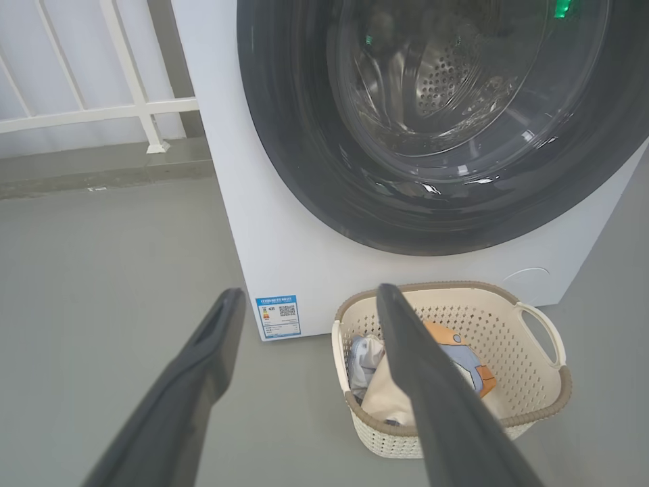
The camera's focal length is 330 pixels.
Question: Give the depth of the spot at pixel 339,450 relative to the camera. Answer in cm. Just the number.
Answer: 46.0

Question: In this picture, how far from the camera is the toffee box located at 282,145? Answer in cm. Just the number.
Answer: not in frame

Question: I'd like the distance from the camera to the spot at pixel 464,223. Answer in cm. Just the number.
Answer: 42.9

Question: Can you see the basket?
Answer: yes

